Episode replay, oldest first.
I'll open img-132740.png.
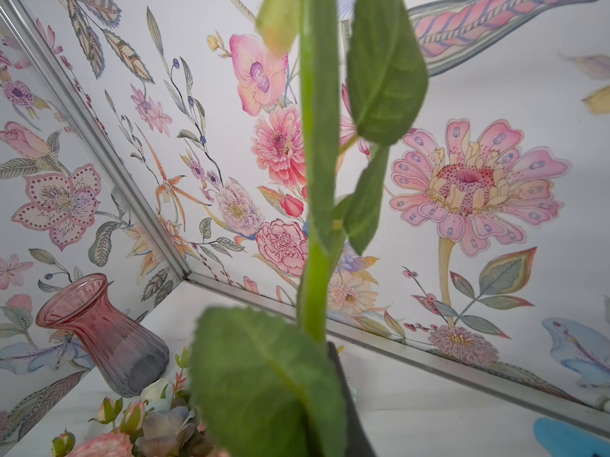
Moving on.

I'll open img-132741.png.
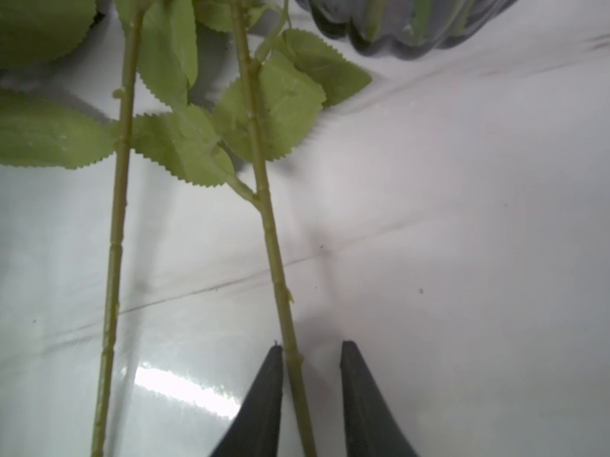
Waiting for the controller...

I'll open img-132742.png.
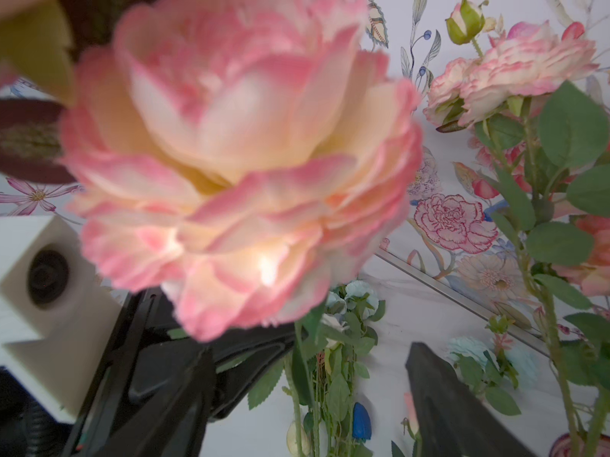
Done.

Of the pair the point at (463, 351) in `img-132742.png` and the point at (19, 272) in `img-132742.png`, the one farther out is the point at (463, 351) in `img-132742.png`.
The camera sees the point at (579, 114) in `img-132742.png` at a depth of 14.3 cm.
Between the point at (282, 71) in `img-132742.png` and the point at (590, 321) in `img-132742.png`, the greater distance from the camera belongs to the point at (590, 321) in `img-132742.png`.
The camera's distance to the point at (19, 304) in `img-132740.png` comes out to 52.5 cm.
